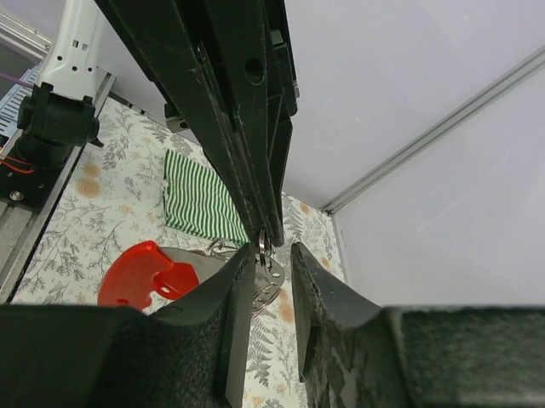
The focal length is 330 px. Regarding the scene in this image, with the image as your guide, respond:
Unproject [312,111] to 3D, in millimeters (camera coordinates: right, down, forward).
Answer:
(93, -244, 844)

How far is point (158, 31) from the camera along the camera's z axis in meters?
0.120

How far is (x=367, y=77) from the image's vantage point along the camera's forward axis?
78.4cm

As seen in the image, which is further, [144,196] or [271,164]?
[144,196]

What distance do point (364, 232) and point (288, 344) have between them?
44.7 cm

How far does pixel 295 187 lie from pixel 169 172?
17.93 inches

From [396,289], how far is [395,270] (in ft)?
0.158

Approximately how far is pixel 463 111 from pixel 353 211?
403 millimetres

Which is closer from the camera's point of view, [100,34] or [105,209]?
[100,34]

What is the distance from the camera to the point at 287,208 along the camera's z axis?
925 millimetres

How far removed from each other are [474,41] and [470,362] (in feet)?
2.979

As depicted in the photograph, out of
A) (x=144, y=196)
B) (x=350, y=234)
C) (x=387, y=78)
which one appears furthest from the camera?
(x=350, y=234)

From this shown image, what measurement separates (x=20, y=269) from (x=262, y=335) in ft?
1.322

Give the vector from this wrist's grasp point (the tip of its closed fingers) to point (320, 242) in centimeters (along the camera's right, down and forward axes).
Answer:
(12.9, 8.0, 79.8)

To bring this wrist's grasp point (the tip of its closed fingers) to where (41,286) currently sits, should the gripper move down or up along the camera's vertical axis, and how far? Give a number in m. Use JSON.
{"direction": "down", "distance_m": 0.085}

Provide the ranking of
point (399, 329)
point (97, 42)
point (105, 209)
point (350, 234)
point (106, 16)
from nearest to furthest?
1. point (399, 329)
2. point (106, 16)
3. point (97, 42)
4. point (105, 209)
5. point (350, 234)

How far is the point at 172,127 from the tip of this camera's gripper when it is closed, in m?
0.100

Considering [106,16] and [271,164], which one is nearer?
[106,16]

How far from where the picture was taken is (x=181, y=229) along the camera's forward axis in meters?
0.634

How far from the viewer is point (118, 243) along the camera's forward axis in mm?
535

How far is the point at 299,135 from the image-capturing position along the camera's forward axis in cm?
89.9

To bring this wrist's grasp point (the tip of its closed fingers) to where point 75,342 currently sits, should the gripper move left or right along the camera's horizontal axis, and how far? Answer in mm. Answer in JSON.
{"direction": "left", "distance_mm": 19}

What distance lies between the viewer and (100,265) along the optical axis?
0.497m

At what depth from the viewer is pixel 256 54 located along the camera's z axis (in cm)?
13.0

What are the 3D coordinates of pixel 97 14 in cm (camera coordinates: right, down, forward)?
(-22.7, -24.8, 42.0)

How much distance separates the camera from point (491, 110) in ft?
2.648

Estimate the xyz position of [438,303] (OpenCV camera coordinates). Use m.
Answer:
(0.362, 0.211, 0.732)
